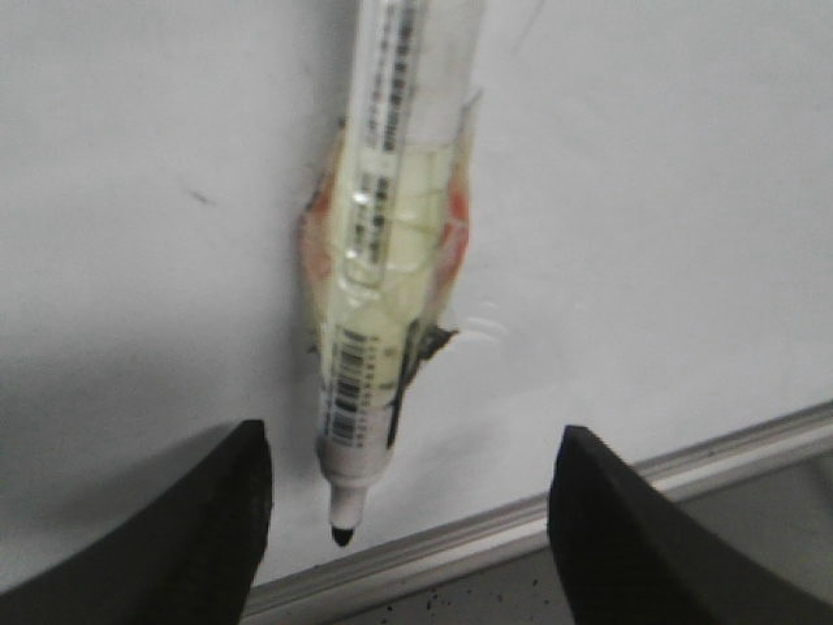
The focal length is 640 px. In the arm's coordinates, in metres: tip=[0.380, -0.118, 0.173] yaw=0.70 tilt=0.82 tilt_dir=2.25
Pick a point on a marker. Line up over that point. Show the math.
Marker: at (379, 259)
Going straight down, the gripper lands at: (403, 506)
Offset right in the picture ~ -0.008 m
Offset up in the picture ~ 0.023 m
Picture right, in the arm's axes = (cos(yaw), sin(yaw)) = (cos(0.70), sin(0.70)) = (0.765, 0.644)
Picture up, in the arm's axes = (-sin(yaw), cos(yaw)) = (-0.644, 0.765)
Move = offset right * picture right + offset up * picture up = -0.008 * (0.765, 0.644) + 0.023 * (-0.644, 0.765) = (-0.021, 0.012) m
New position = tip + move = (0.380, -0.118) + (-0.021, 0.012) = (0.359, -0.106) m
Length of the move = sqrt((-0.021)**2 + 0.012**2) = 0.024 m
Already lined up (within 0.02 m)? 0.024 >= 0.02, so no
